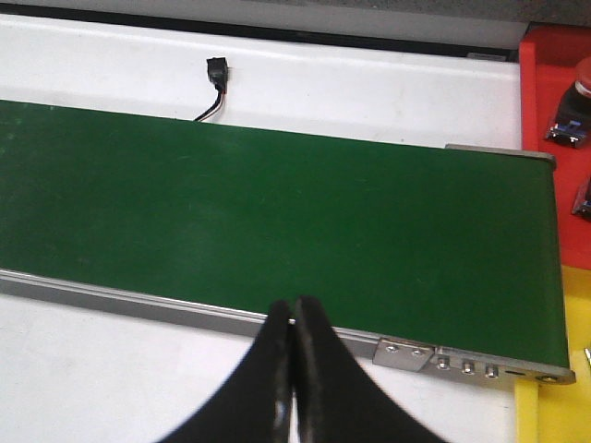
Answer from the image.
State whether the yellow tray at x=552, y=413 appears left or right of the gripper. right
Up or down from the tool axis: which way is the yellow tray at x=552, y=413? down
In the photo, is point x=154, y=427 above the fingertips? no
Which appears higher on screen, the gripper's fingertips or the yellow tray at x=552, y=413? the gripper's fingertips
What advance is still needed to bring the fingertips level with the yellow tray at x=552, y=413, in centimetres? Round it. 15
